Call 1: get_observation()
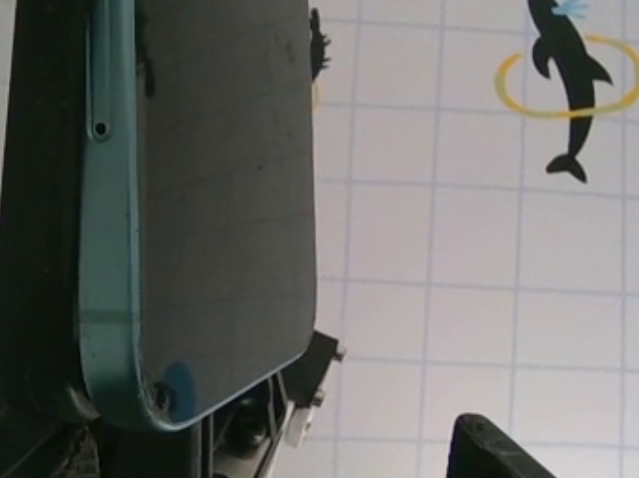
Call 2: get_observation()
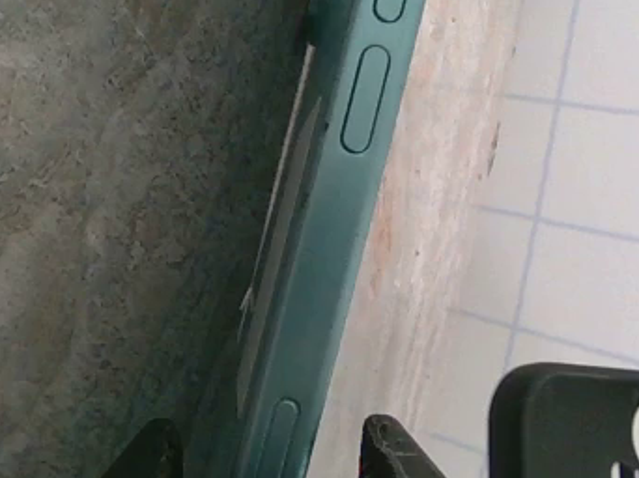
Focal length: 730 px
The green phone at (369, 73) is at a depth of 7.9 cm.
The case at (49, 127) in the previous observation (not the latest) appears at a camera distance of 9.1 cm.
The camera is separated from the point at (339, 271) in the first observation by 63.1 cm.
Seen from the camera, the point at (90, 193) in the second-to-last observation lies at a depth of 9.1 cm.
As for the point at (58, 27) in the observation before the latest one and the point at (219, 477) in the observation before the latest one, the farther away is the point at (219, 477) in the observation before the latest one.
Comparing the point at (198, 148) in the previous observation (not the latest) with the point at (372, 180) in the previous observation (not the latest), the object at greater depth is the point at (372, 180) in the previous observation (not the latest).
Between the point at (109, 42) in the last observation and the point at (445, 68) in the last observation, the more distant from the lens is the point at (445, 68) in the last observation.
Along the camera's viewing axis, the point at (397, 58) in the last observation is 8.0 cm out.
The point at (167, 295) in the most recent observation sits 11.6 cm from the camera.
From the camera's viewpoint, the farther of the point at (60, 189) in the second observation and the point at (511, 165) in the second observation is the point at (511, 165) in the second observation.
